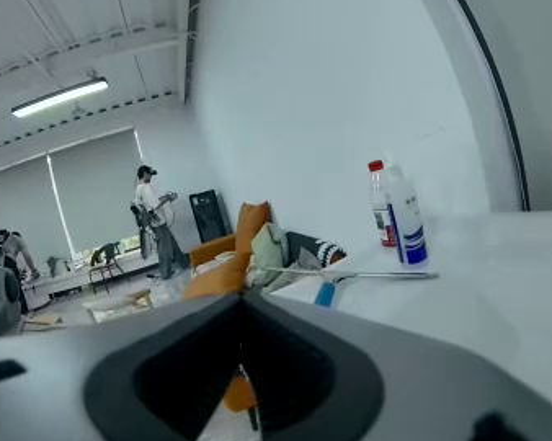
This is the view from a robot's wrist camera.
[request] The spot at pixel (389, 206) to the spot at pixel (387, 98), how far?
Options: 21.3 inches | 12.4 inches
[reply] 12.4 inches
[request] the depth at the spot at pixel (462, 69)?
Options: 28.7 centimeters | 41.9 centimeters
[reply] 41.9 centimeters
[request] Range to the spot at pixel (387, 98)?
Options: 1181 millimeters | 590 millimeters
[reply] 590 millimeters
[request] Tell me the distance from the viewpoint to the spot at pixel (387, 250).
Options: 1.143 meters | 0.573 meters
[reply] 0.573 meters
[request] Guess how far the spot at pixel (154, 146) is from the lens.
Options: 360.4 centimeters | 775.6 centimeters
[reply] 360.4 centimeters
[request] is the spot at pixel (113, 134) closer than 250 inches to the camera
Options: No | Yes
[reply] Yes
